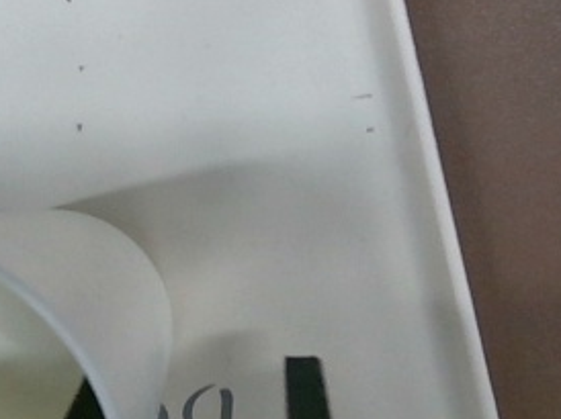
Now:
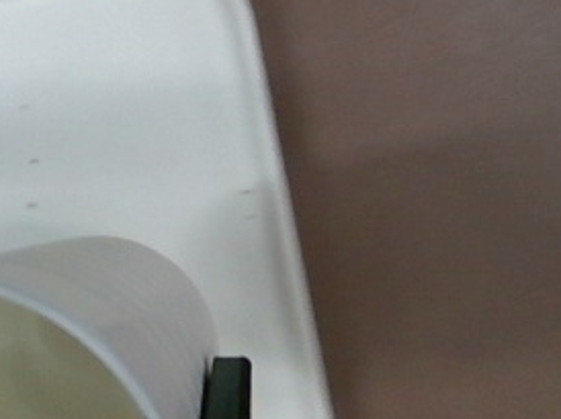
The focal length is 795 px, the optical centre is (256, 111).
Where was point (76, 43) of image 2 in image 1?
out of view
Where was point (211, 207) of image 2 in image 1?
[319, 118]
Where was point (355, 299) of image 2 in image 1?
[519, 238]
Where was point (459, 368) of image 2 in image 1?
out of view
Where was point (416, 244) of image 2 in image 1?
out of view
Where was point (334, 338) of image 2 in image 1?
[492, 293]
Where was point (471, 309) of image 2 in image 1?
out of view
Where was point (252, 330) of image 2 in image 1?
[379, 284]
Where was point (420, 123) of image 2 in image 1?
out of view
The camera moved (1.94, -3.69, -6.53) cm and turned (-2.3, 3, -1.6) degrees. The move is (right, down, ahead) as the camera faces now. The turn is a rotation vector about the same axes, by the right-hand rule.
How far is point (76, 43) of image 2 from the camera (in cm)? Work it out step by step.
Same point in image 1: out of view, so can't triangulate
Estimated depth ≈ 25.7 cm
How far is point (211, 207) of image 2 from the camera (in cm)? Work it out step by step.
Same point in image 1: (319, 118)
Lens distortion: small
Without the rotation = (319, 118) rotated by (2.3, -3, 1.6) degrees = (277, 87)
Disparity in y = 87 − 207 = -120 px
Pixels from centre = 87 − 111 = -24 px
Depth = (focal length × move down − pixels from centre × move ahead) ÷ disparity = (795 × (-3.69) − (-24) × (-6.53)) ÷ (-120) = (-2933.55 − 156.72) ÷ (-120) = -3090.27 ÷ (-120) = 25.8 cm
